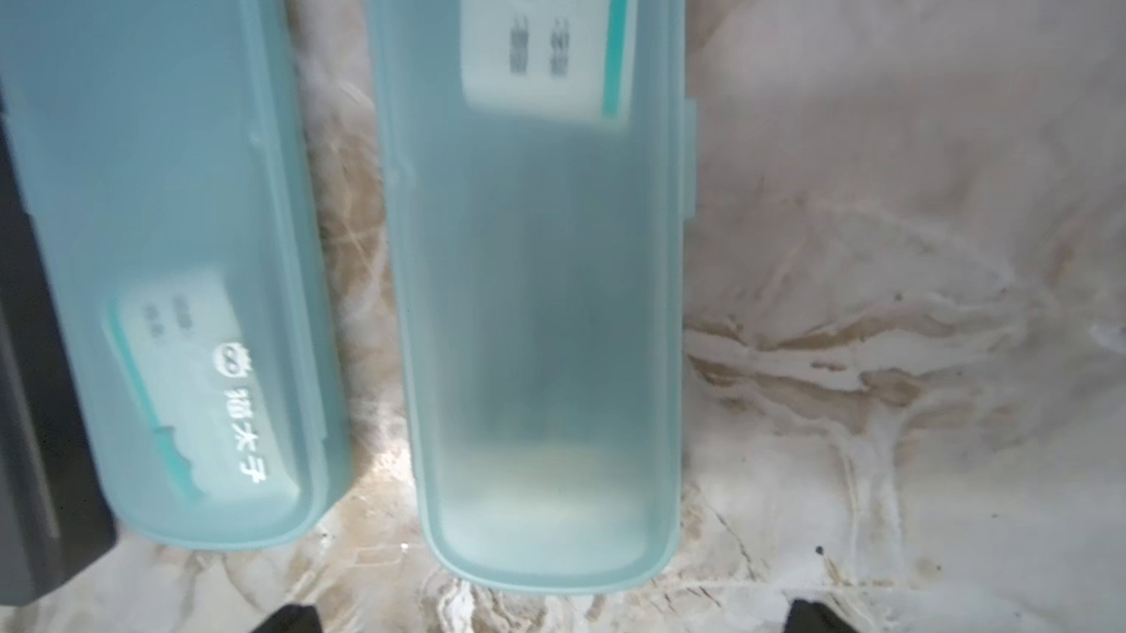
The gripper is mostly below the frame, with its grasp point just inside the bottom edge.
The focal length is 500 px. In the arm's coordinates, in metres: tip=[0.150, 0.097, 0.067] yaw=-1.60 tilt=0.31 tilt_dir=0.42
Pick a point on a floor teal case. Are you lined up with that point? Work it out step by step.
Floor teal case: at (130, 0)
Spot straight below the gripper: (585, 487)
Error right in the picture ≈ -0.113 m
Error up in the picture ≈ 0.123 m
Picture right, in the arm's axes = (cos(yaw), sin(yaw)) = (cos(-1.60), sin(-1.60)) = (-0.029, -1.000)
Picture up, in the arm's axes = (-sin(yaw), cos(yaw)) = (1.000, -0.029)
Move = error right * picture right + error up * picture up = -0.113 * (-0.029, -1.000) + 0.123 * (1.000, -0.029) = (0.126, 0.109) m
Goal = tip + move = (0.150, 0.097) + (0.126, 0.109) = (0.276, 0.206) m
Distance to move = sqrt(0.126^2 + 0.109^2) = 0.167 m
Lined up (within 0.02 m)? 0.167 >= 0.02, so no
